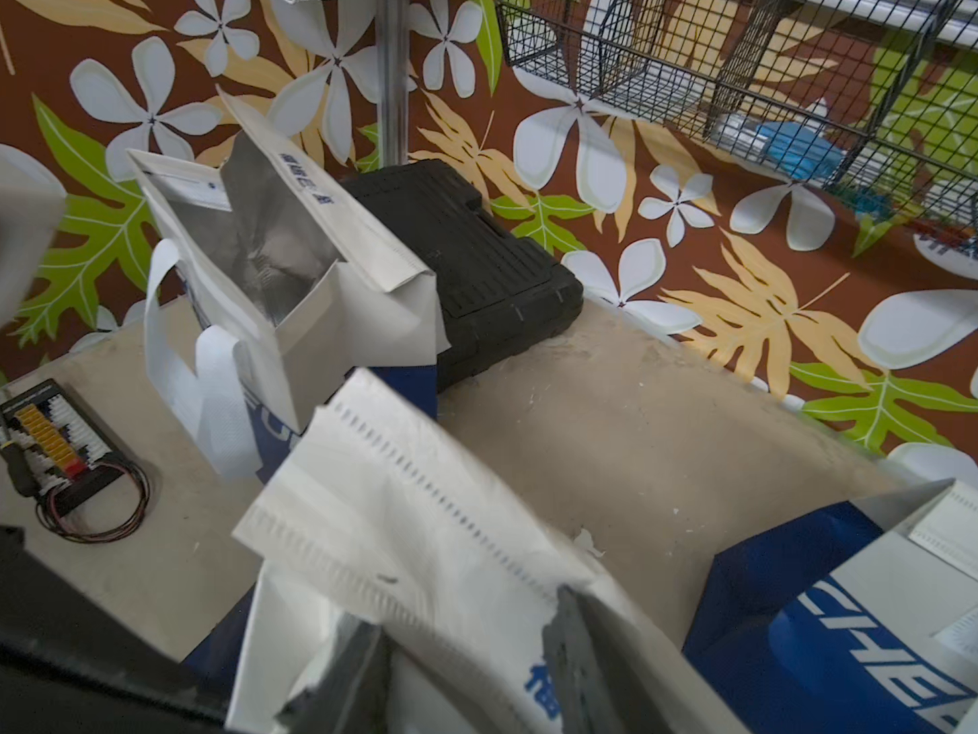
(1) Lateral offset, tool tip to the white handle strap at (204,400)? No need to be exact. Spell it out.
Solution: sixteen centimetres to the left
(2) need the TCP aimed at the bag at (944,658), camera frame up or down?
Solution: down
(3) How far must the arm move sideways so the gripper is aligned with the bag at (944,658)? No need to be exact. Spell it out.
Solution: twenty-four centimetres to the right
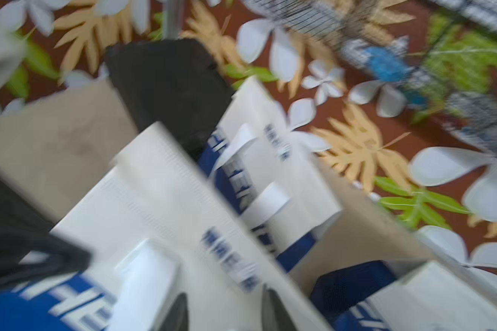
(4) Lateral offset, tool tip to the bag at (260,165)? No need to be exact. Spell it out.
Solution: four centimetres to the right
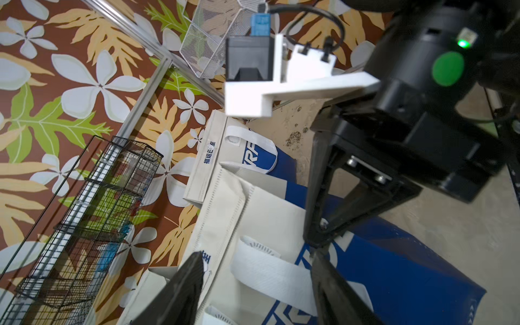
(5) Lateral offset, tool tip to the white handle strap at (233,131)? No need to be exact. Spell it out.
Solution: five centimetres to the left
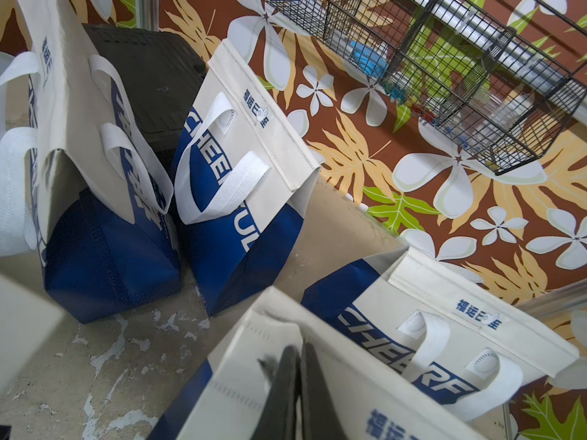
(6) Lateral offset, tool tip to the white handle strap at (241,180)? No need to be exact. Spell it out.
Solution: five centimetres to the left
